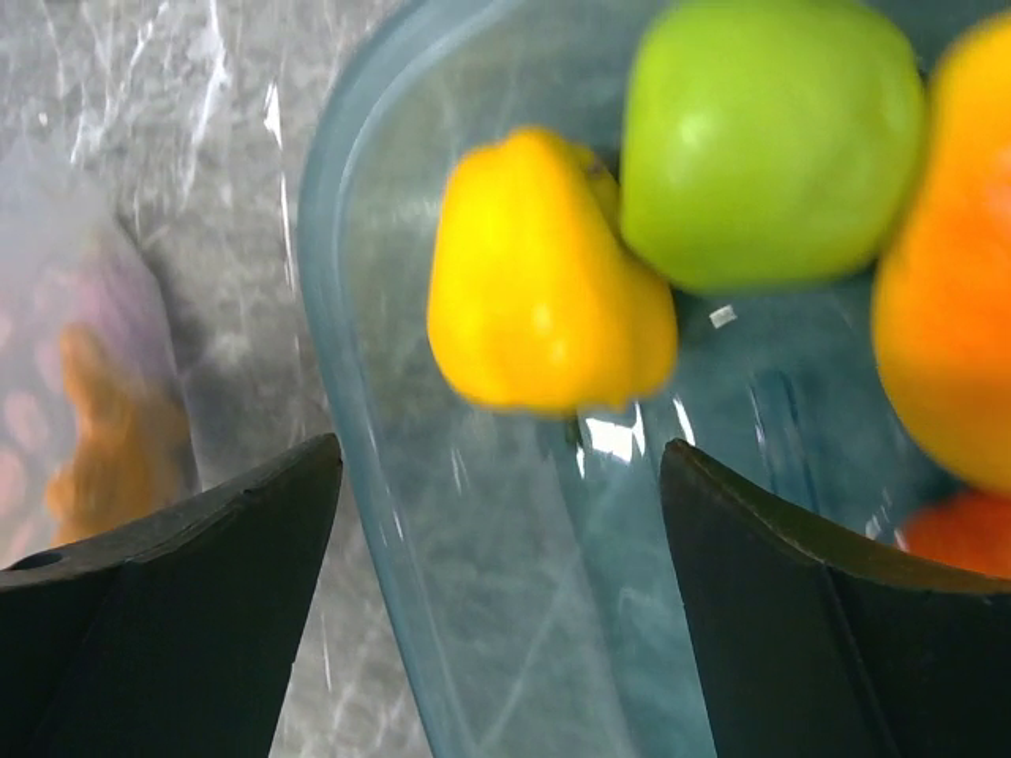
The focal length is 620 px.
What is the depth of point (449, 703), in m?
0.316
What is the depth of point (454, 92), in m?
0.244
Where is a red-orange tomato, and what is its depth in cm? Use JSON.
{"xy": [964, 532], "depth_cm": 16.9}
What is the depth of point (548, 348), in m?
0.172
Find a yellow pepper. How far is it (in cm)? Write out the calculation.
Pixel: (553, 324)
Opposite edges: (542, 412), (571, 144)
Size in pixels = sqrt((571 - 542)^2 + (412 - 144)^2) = 270 px
Physical size: about 8.0 cm
Depth = focal length * physical size / size in pixels = 620 * 8.0 / 270 = 18.4 cm
